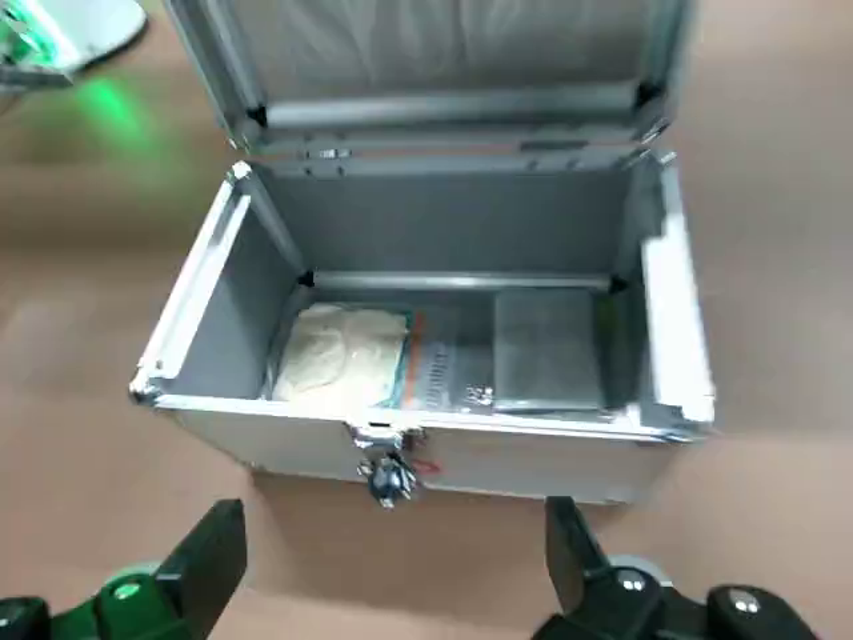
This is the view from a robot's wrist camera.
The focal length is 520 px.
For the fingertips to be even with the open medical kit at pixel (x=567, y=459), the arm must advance 3 inches.
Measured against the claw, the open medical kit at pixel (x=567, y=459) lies right.
